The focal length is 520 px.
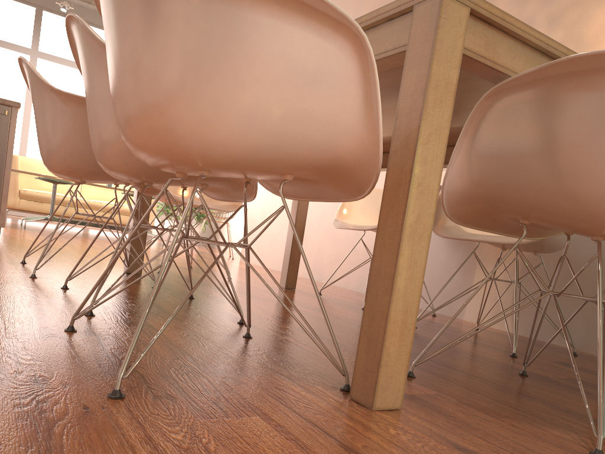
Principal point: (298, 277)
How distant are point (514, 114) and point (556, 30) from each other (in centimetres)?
198

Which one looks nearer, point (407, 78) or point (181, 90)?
point (181, 90)

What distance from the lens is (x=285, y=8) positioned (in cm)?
88

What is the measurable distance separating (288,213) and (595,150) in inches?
24.3

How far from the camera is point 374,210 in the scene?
326 cm

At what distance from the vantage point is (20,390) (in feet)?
2.70

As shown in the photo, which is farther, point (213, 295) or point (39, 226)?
point (39, 226)

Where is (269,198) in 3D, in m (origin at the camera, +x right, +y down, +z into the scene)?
(-0.29, -0.78, 5.14)

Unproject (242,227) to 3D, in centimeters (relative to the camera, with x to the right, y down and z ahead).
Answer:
(-78, -69, 725)

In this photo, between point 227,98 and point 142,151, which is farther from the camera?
point 142,151

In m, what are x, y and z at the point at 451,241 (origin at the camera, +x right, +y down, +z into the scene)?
(0.91, -0.22, 3.11)

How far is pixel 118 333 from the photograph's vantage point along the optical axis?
4.33 feet

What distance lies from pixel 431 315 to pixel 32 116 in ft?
24.0

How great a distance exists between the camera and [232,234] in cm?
752

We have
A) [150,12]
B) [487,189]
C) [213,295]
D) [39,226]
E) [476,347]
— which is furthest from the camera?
[39,226]

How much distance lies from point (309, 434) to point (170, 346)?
551 mm

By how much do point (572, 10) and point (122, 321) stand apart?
2617mm

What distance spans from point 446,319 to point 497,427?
191 cm

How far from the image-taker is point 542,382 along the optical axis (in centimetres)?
154

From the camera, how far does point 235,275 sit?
11.9ft

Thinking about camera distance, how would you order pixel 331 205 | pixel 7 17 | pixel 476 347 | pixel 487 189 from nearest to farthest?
pixel 487 189 → pixel 476 347 → pixel 331 205 → pixel 7 17

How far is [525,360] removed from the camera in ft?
5.16

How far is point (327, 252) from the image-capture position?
420 cm
